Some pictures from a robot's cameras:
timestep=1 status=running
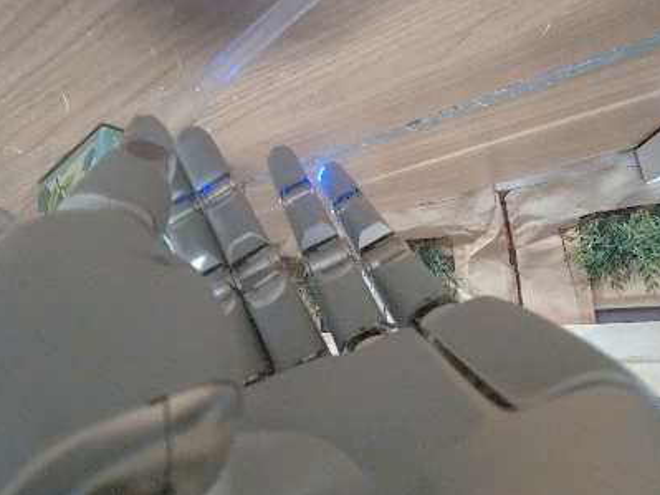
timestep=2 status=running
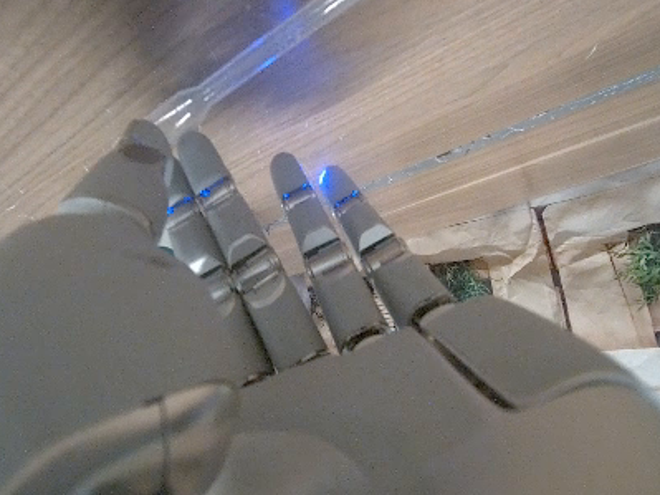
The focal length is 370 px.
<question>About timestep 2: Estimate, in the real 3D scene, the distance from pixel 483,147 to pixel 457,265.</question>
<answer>257 millimetres</answer>
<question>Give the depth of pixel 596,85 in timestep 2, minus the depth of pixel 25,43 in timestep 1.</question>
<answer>91 millimetres</answer>
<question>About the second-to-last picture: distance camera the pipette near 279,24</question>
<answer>186 millimetres</answer>
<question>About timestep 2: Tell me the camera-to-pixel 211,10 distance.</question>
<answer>129 millimetres</answer>
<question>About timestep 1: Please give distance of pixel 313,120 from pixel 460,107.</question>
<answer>118 millimetres</answer>
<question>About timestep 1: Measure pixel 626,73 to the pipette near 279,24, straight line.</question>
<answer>280 millimetres</answer>
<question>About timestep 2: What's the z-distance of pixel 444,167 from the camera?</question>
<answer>326 millimetres</answer>
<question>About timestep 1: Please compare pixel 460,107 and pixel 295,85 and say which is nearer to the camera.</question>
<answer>pixel 295,85</answer>
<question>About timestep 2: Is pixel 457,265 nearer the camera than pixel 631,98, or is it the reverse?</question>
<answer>pixel 631,98</answer>
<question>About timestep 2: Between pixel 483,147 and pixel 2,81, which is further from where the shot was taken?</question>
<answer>pixel 483,147</answer>
